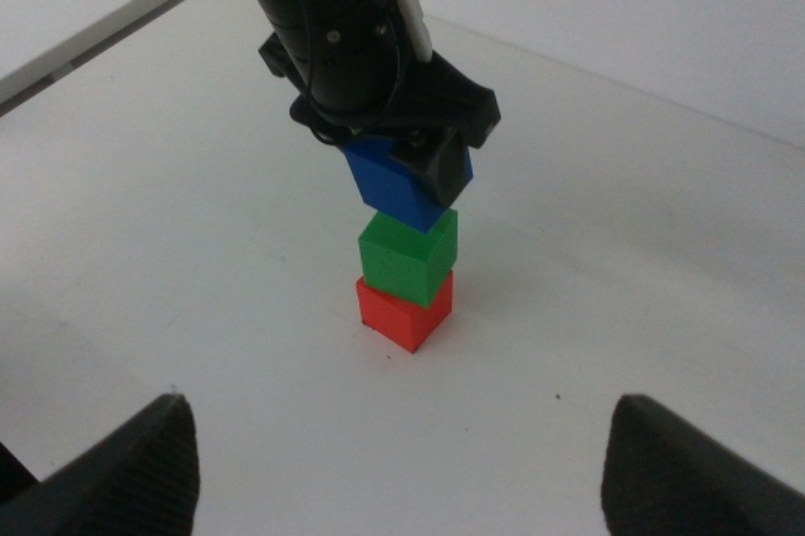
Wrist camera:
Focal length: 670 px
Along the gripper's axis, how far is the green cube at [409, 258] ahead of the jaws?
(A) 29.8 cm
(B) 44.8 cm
A
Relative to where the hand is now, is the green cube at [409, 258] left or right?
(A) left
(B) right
B
